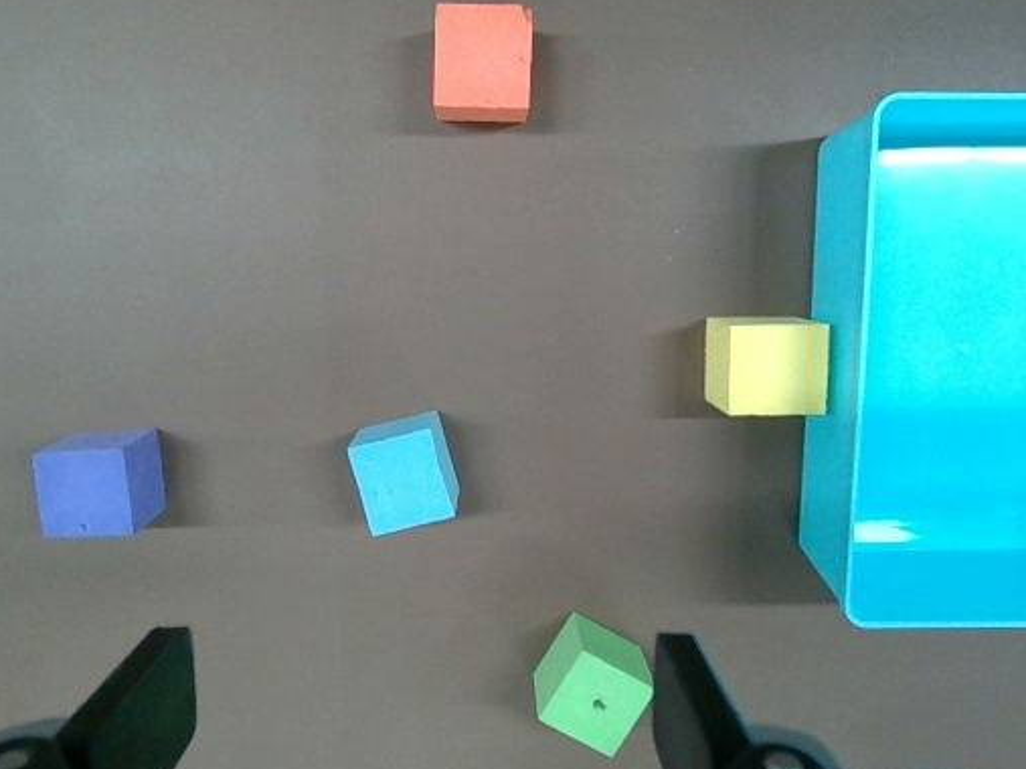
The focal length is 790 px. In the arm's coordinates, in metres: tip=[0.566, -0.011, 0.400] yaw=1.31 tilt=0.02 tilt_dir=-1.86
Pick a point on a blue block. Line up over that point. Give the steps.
Blue block: pixel (102, 488)
Spot straight below the gripper: (473, 383)
Error right in the image ≈ -0.247 m
Error up in the image ≈ -0.060 m
Image right, in the arm's axes = (cos(yaw), sin(yaw)) = (cos(1.31), sin(1.31)) = (0.258, 0.966)
Image up, in the arm's axes = (-sin(yaw), cos(yaw)) = (-0.966, 0.258)
Move = error right × image right + error up × image up = -0.247 × (0.258, 0.966) + (-0.060) × (-0.966, 0.258) = (-0.006, -0.254) m
Goal = tip + move = (0.566, -0.011) + (-0.006, -0.254) = (0.560, -0.265) m
Length of the move = √((-0.006)² + (-0.254)²) = 0.254 m
Lined up already (within 0.02 m)? 0.254 ≥ 0.02, so no
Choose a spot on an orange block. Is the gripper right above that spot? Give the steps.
Orange block: pixel (484, 39)
Spot straight below the gripper: (473, 383)
Error right in the image ≈ 0.011 m
Error up in the image ≈ 0.220 m
Image right, in the arm's axes = (cos(yaw), sin(yaw)) = (cos(1.31), sin(1.31)) = (0.258, 0.966)
Image up, in the arm's axes = (-sin(yaw), cos(yaw)) = (-0.966, 0.258)
Move = error right × image right + error up × image up = 0.011 × (0.258, 0.966) + 0.220 × (-0.966, 0.258) = (-0.210, 0.067) m
Goal = tip + move = (0.566, -0.011) + (-0.210, 0.067) = (0.356, 0.056) m
Length of the move = √((-0.210)² + 0.067²) = 0.220 m
Lined up (within 0.02 m)? 0.220 ≥ 0.02, so no
